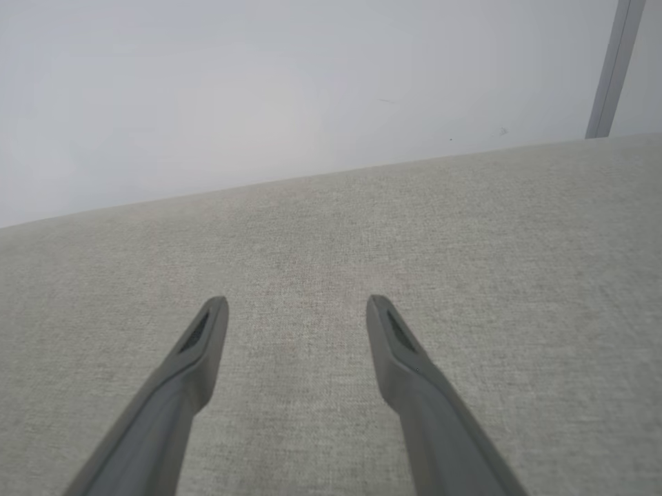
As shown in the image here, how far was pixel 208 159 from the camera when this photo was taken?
1.579 ft

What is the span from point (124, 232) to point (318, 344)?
234 mm

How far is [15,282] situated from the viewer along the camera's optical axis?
25.7 cm

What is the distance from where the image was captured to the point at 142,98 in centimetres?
42.9

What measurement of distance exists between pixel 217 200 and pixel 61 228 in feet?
0.628

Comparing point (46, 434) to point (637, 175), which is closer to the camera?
point (46, 434)

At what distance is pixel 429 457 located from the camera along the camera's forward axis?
0.217 feet

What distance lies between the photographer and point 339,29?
1.285 feet

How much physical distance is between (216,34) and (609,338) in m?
0.455

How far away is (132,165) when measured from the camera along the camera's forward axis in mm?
486

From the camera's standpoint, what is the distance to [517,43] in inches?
15.90

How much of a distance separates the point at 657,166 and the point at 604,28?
0.251 m

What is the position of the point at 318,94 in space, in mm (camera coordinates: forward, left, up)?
(432, 15, 196)

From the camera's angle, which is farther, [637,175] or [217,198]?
[217,198]

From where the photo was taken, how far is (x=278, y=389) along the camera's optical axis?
0.148m

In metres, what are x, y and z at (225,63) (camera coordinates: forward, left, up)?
(0.408, 0.131, 0.232)

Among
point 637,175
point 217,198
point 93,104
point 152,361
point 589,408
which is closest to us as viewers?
point 589,408

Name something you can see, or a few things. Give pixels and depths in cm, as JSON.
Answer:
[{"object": "thin grey post", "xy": [613, 69], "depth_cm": 45.7}]
